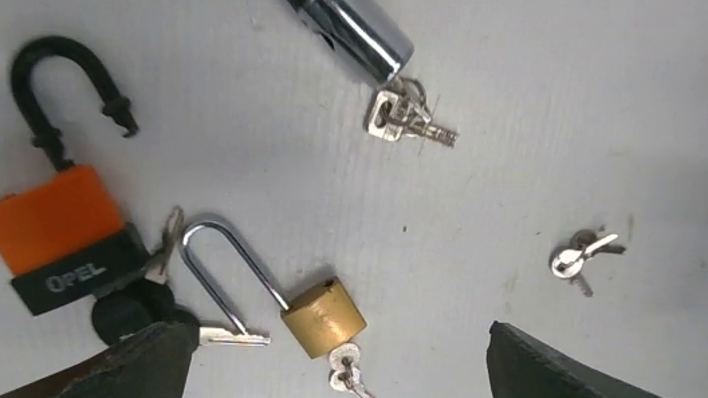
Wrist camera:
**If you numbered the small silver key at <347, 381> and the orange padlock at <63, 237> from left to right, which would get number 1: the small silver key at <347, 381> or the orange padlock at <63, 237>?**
The orange padlock

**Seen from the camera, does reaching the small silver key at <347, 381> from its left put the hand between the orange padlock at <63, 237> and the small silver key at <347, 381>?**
Yes

